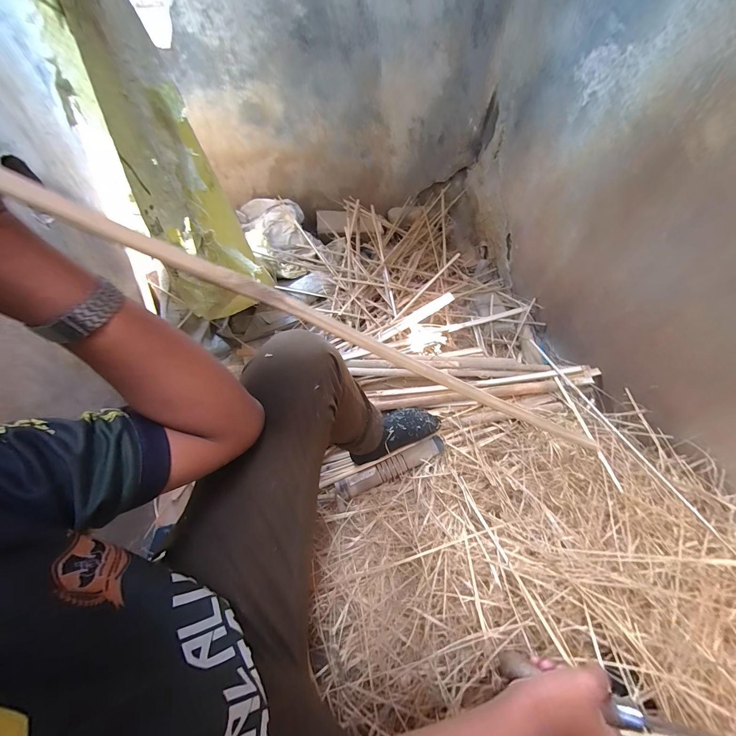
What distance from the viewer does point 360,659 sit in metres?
0.540

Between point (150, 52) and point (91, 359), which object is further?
point (150, 52)

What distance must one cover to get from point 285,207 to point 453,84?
73.4 cm

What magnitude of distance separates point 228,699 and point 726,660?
0.714 meters

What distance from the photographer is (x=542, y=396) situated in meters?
0.858

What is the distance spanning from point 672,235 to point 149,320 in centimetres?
96.2

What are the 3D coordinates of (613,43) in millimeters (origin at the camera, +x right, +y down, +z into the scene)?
(559, -740, 709)

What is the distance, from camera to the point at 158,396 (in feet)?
0.858

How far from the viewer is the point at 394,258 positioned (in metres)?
1.171

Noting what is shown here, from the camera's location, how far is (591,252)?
85.7 centimetres

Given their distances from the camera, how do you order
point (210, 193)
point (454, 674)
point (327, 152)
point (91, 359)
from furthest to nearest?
point (327, 152) → point (210, 193) → point (454, 674) → point (91, 359)

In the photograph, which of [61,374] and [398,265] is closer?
[61,374]

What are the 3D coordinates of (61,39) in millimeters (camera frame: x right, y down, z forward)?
(-460, -493, 467)

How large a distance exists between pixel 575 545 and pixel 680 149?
2.631 ft

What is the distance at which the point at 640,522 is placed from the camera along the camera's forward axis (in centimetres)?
59.6

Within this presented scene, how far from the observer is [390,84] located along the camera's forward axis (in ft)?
3.559

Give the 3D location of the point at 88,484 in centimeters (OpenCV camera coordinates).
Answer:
(-20.4, 8.5, 22.7)

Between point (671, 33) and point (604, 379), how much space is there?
0.736m

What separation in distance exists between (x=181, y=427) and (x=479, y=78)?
1.434 metres

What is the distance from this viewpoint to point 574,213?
0.875 m

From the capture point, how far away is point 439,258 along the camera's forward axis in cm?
131.8

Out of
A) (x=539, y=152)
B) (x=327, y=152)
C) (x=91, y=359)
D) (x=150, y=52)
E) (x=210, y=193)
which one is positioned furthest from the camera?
(x=327, y=152)

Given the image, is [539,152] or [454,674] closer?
[454,674]
